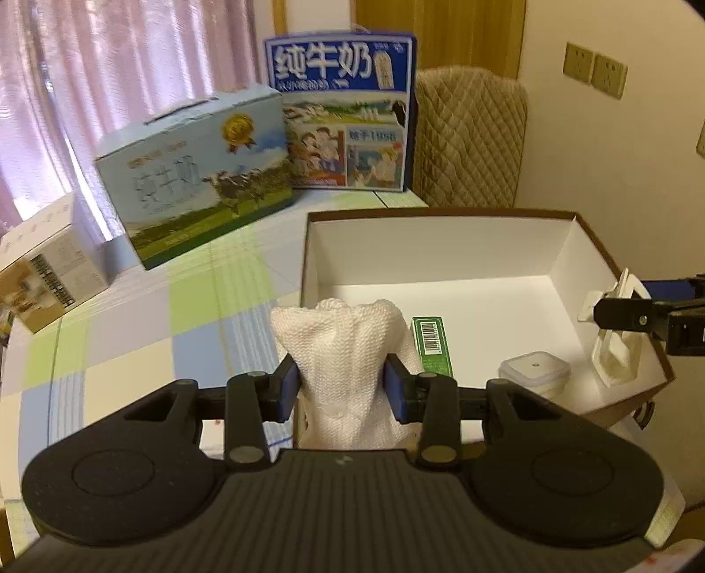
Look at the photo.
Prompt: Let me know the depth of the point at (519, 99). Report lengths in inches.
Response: 26.5

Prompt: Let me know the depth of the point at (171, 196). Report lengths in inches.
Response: 16.0

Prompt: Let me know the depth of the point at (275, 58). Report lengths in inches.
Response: 16.2

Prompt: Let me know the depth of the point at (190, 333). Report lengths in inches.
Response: 14.9

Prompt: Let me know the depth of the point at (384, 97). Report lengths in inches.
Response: 17.6

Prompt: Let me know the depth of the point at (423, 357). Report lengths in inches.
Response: 11.4

